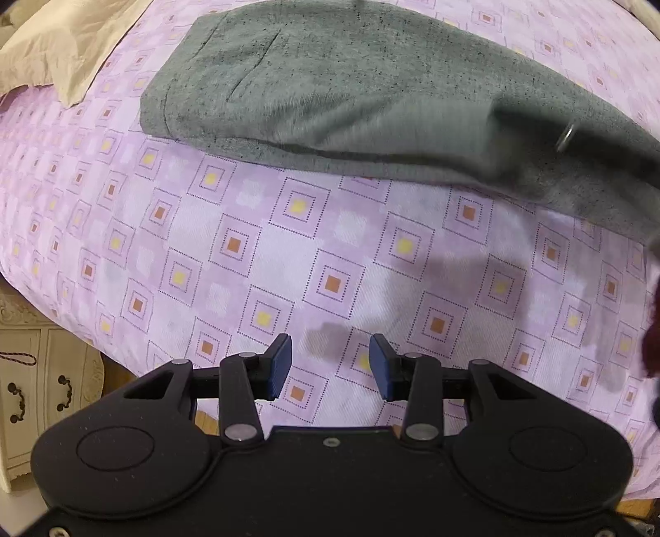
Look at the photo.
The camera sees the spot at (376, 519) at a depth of 0.039 m.
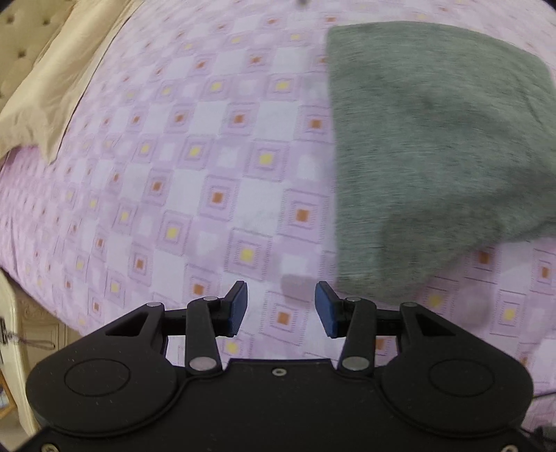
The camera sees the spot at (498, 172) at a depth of 0.124 m.
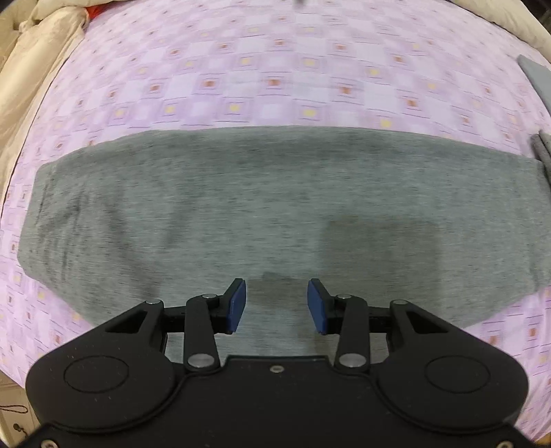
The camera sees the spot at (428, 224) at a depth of 0.189 m.
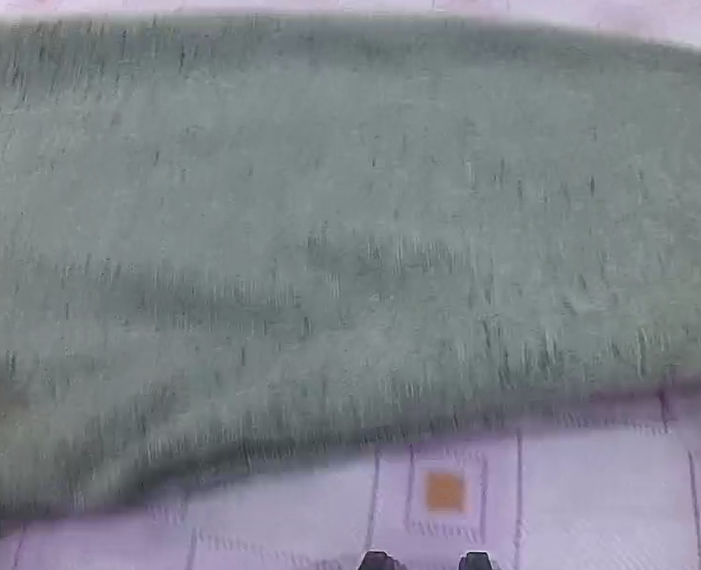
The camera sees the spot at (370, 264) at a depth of 0.213 m.
